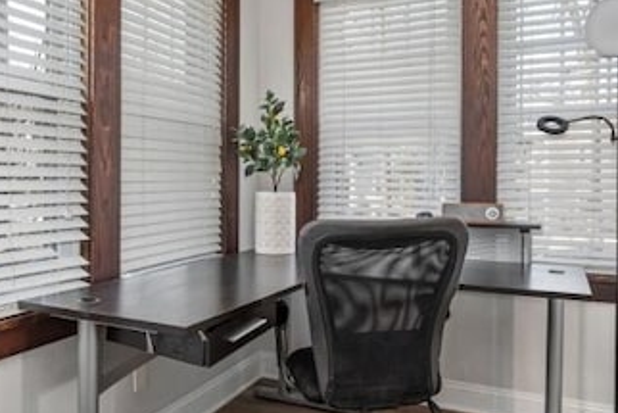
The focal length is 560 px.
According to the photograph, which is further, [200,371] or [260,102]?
[260,102]

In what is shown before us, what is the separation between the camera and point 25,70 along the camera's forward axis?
5.97 feet

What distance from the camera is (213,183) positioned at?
2.94 m

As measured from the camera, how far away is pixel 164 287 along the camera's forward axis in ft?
6.68

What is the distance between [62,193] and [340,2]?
1932mm

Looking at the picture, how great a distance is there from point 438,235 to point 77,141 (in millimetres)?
1336

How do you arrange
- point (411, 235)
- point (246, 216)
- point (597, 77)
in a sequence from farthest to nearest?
point (246, 216) → point (597, 77) → point (411, 235)

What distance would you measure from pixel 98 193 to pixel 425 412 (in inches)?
76.3

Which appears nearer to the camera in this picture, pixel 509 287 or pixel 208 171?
pixel 509 287

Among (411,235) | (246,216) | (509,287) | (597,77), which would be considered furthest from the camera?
(246,216)

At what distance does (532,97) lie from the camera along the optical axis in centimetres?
277

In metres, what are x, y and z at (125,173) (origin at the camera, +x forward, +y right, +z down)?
(2.28, -0.76, -0.14)

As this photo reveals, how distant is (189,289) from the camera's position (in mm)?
2002

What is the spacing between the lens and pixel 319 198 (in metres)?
3.23

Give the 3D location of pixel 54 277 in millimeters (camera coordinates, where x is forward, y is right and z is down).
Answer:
(1950, -904, 249)

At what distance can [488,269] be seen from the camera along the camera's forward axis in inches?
99.8

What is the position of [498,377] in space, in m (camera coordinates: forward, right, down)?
(2.89, 0.93, 0.85)

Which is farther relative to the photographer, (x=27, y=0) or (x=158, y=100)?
(x=158, y=100)

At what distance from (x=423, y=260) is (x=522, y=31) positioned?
5.03 ft

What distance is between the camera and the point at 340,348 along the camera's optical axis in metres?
1.89

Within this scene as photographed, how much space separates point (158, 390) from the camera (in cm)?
244

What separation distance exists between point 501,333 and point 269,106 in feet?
5.46

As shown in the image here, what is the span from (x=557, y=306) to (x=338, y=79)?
1.64 meters
